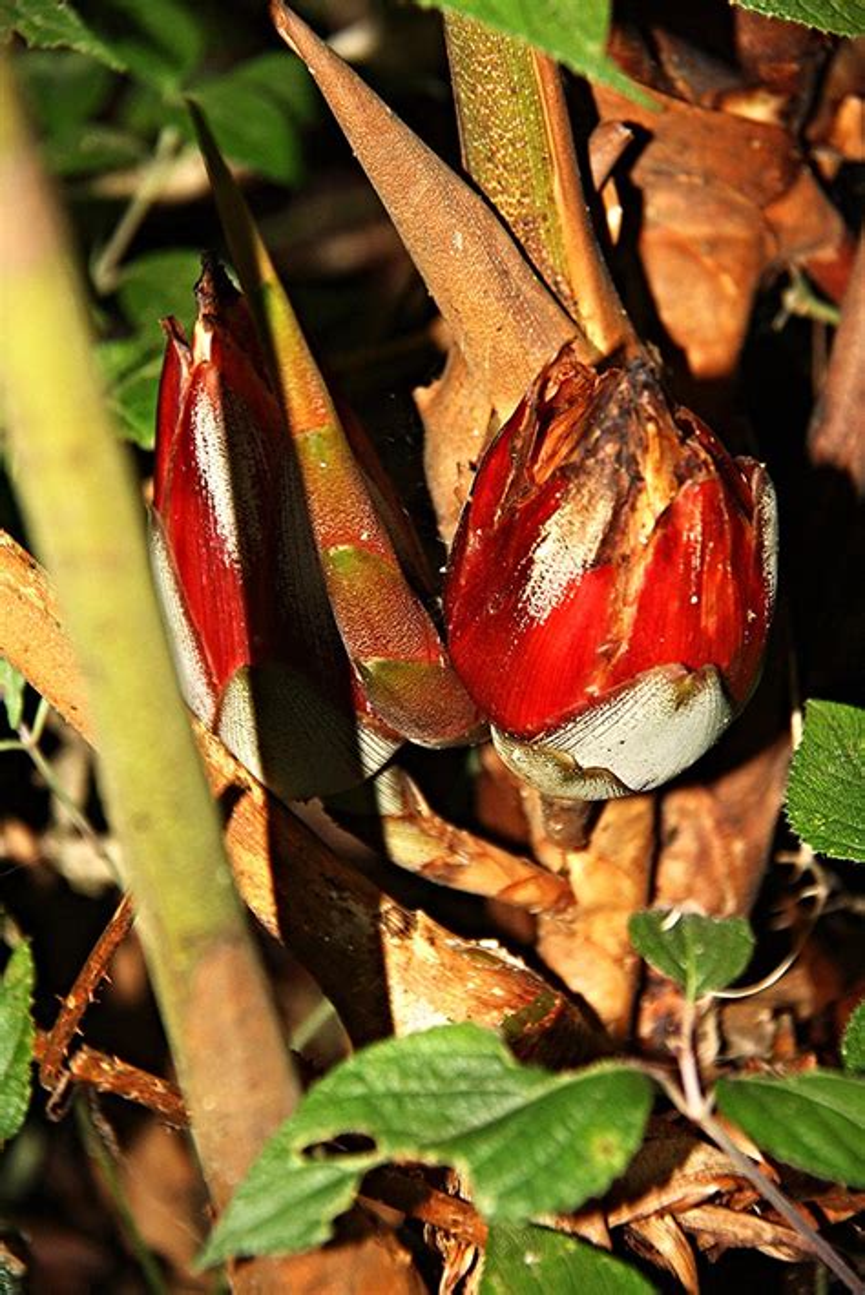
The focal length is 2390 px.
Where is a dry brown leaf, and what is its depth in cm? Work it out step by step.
Location: (719, 221)
Edge pixels: (698, 108), (734, 367)
Span in the image = √((734 − 698)² + (367 − 108)²) = 261 px
Actual span ≈ 5.8 cm
Distance from the camera = focal length × actual span ÷ span in the image = 2390 × 5.8 ÷ 261 = 53.1 cm
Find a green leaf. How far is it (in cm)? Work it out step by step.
Location: (440, 1128)
Edge pixels: (247, 1179), (648, 1095)
Span in the image = √((648 − 247)² + (1179 − 1095)²) = 410 px
Actual span ≈ 6.2 cm
Distance from the camera = focal length × actual span ÷ span in the image = 2390 × 6.2 ÷ 410 = 36.1 cm
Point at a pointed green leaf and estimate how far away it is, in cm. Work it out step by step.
Location: (338, 489)
Edge pixels: (190, 101), (437, 741)
Span in the image = √((437 − 190)² + (741 − 101)²) = 686 px
Actual span ≈ 12.4 cm
Distance from the camera = focal length × actual span ÷ span in the image = 2390 × 12.4 ÷ 686 = 43.2 cm
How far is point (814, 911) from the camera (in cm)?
55.1
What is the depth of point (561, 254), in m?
0.47
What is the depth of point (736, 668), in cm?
41.6
